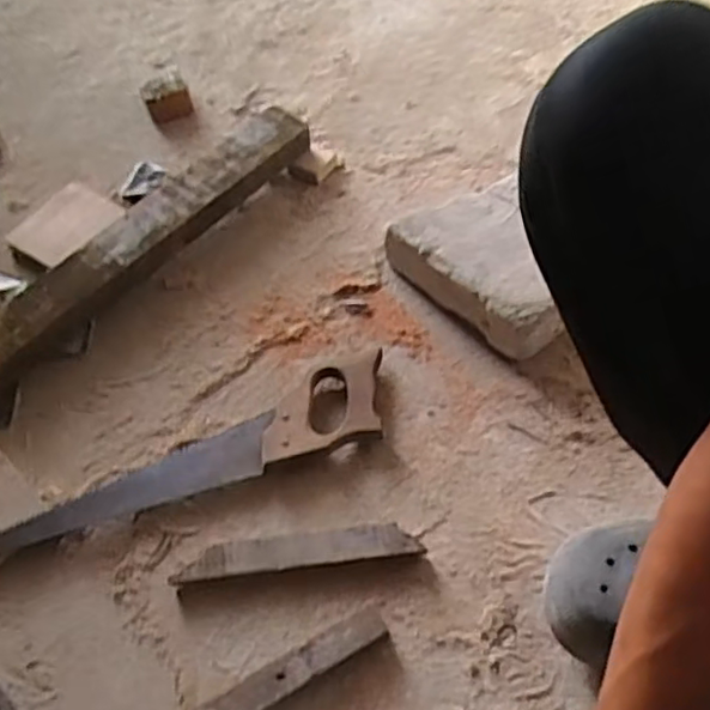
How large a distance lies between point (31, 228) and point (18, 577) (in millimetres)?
404

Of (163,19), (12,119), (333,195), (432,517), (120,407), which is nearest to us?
(432,517)

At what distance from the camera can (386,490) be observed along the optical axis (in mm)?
682

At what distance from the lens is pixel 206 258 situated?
2.819ft

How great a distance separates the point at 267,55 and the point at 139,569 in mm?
731

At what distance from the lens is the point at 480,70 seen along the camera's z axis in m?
1.03

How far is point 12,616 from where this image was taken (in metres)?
0.64

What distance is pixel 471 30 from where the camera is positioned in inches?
42.52

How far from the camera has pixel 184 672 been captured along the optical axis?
1.981 feet

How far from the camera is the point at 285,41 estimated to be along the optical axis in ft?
3.54

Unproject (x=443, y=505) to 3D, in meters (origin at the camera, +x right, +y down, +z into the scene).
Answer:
(0.079, 0.135, 0.671)

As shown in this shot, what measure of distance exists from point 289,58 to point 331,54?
0.198ft

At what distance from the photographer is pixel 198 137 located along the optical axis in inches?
38.95

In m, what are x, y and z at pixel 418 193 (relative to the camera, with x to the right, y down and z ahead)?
(0.076, -0.192, 0.902)

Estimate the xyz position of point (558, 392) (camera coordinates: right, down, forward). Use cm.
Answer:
(19.8, 3.6, 73.1)

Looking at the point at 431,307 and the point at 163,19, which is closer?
the point at 431,307

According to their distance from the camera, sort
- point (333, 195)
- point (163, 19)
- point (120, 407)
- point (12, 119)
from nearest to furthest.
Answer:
point (120, 407), point (333, 195), point (12, 119), point (163, 19)

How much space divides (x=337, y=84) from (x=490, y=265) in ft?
1.40

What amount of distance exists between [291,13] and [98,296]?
0.57m

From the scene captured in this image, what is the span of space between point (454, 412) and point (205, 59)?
654 mm

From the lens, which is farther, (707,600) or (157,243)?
(157,243)

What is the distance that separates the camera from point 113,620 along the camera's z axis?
633 millimetres

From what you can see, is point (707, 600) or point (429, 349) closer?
point (707, 600)
